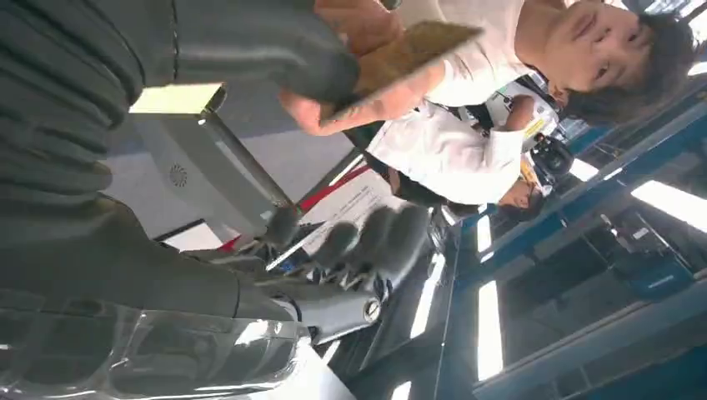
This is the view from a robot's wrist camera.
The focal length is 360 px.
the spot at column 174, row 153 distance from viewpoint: 138.4 cm
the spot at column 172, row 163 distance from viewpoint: 140.0 cm
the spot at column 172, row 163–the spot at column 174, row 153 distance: 4.3 cm
